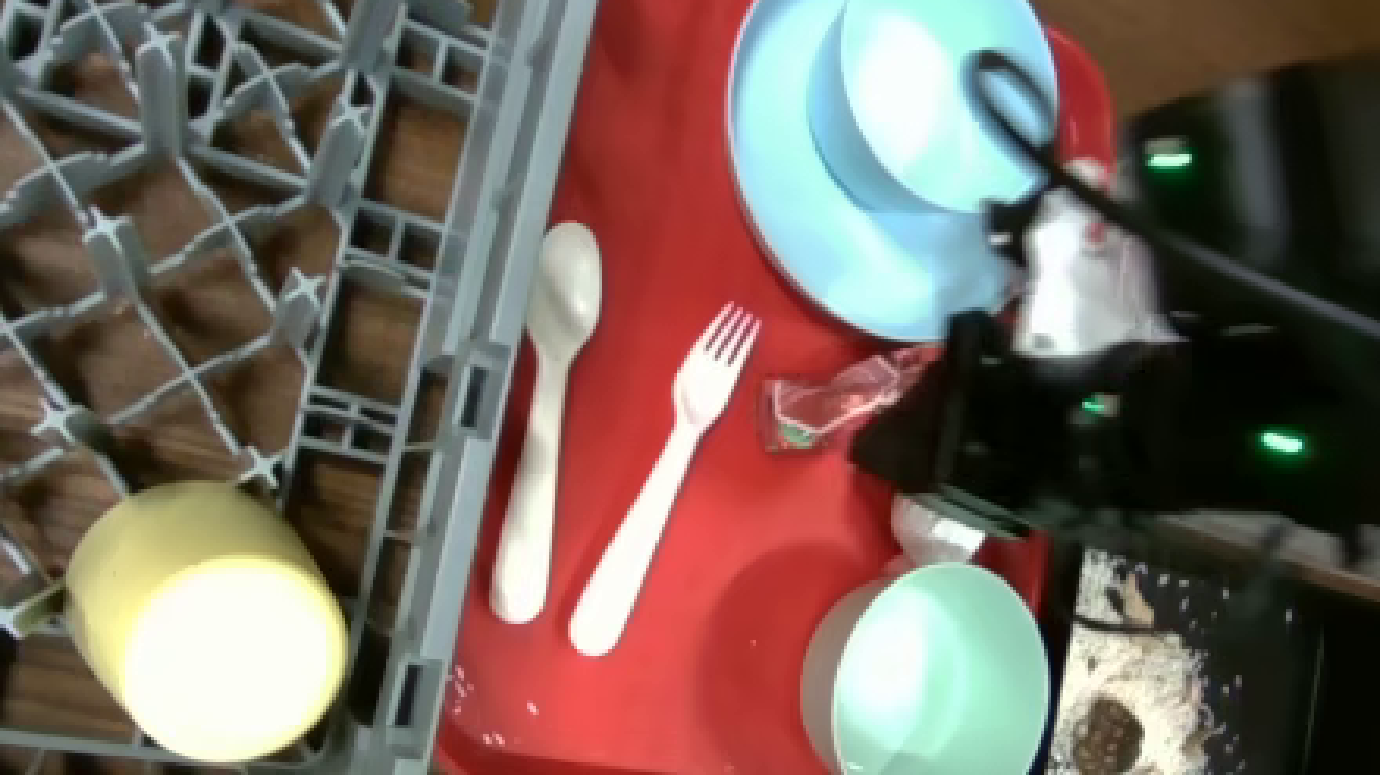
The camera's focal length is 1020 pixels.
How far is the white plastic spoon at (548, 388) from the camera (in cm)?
40.2
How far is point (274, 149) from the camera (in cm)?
36.1
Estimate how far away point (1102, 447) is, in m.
0.32
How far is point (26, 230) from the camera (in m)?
0.33
